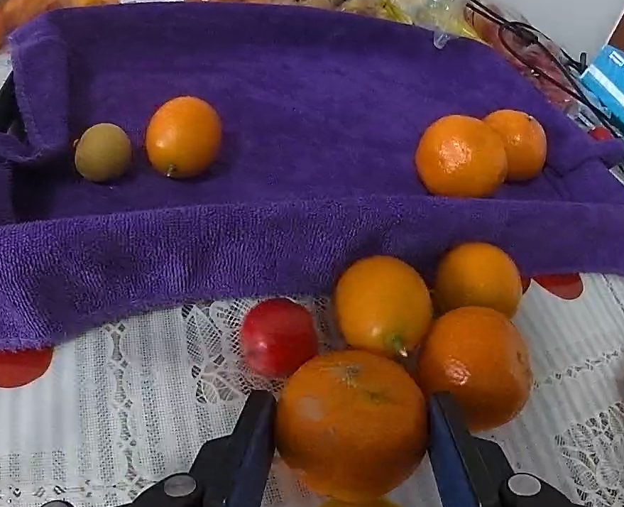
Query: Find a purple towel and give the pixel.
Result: (287, 225)
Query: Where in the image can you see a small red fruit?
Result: (278, 335)
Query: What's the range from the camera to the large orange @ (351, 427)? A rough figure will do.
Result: 97 mm
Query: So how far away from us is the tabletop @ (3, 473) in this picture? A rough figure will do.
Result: 94 mm
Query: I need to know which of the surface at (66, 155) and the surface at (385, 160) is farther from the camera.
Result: The surface at (385, 160)
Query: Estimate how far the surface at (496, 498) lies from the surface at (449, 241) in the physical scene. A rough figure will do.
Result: 106 mm
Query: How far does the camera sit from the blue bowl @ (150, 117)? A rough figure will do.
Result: I don't see a blue bowl.
